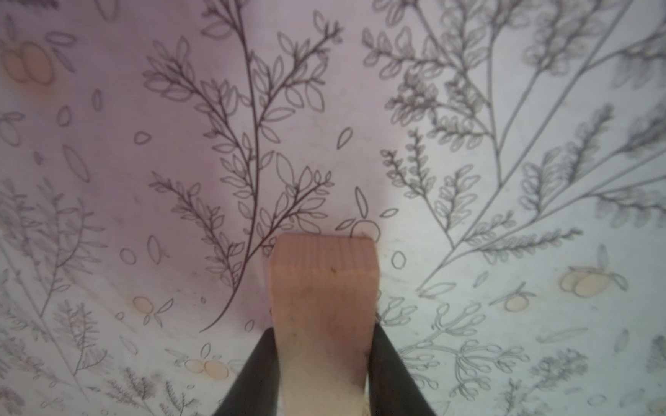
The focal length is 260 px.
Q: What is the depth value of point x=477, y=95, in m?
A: approx. 0.060 m
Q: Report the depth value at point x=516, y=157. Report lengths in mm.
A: approx. 66 mm
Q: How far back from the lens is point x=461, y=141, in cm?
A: approx. 6.5 cm
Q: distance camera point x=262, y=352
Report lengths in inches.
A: approx. 3.2 in
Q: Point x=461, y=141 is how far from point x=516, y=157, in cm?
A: approx. 1.5 cm
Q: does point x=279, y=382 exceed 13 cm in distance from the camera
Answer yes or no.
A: no
